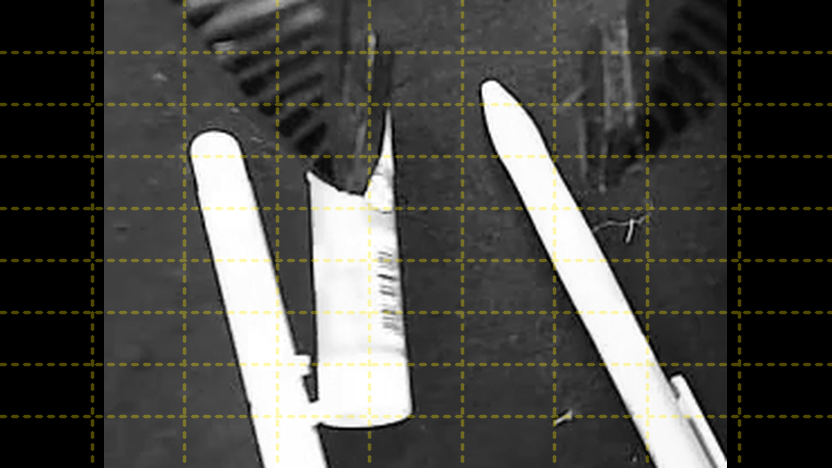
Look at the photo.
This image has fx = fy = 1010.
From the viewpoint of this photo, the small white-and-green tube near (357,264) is 9.4 inches away.
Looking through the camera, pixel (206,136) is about 11.0 inches away.
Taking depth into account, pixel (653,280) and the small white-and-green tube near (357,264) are 2.8 inches apart.
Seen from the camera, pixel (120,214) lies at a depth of 10.9 inches.
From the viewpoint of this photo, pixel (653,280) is 9.6 inches away.
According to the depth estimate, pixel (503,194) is 10.2 inches from the camera.
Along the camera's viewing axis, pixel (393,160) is 10.5 inches out.
